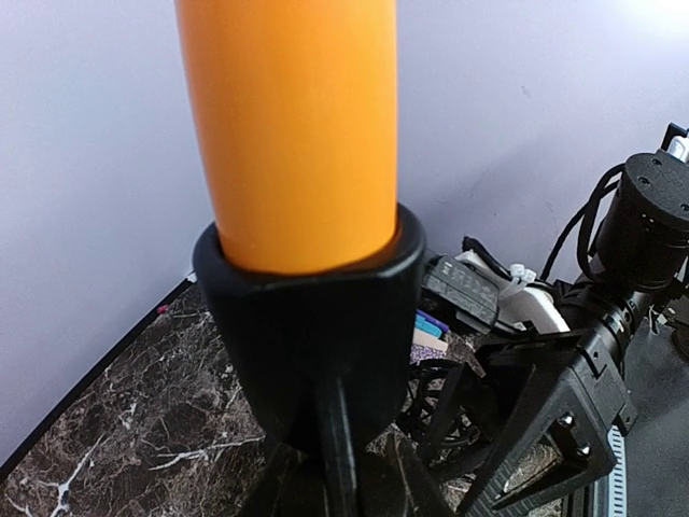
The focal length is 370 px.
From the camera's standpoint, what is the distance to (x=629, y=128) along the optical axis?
1.769ft

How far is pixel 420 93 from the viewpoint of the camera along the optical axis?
69.3 centimetres

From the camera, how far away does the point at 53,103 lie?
0.318 meters

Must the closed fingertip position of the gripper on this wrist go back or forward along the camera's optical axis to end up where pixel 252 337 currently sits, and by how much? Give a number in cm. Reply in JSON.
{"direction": "back", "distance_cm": 3.6}

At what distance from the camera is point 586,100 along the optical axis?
1.822 ft

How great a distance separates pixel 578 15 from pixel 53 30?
2.673ft

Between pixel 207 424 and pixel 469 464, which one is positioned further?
pixel 207 424

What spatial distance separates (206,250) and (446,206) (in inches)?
31.77

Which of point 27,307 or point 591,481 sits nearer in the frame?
point 591,481

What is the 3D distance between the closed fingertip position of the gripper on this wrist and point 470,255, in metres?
0.118

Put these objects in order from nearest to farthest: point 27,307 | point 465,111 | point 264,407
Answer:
point 264,407, point 27,307, point 465,111

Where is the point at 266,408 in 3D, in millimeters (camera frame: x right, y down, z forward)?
(-13, 28, 66)

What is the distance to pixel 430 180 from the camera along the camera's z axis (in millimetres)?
792

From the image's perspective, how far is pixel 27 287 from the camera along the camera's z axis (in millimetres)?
355

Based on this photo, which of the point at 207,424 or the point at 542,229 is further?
the point at 542,229

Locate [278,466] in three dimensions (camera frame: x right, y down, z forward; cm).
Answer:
(-1.2, 4.5, 7.2)

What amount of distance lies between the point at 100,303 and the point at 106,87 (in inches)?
12.48

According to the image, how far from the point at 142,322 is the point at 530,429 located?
0.619 m

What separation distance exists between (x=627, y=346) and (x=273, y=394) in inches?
8.55

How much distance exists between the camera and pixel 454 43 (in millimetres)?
608

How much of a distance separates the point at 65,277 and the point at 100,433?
0.220 m

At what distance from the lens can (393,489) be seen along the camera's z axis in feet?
0.215

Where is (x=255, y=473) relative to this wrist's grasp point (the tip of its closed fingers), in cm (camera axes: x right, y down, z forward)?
(-10.2, 21.2, 30.9)

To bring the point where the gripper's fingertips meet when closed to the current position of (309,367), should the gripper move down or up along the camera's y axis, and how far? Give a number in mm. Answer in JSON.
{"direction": "up", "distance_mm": 37}

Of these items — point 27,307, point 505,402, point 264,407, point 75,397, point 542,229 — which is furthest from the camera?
point 542,229

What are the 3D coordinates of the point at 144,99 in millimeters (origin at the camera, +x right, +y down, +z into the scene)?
(-276, -232, 452)

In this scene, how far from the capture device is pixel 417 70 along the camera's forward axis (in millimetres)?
668
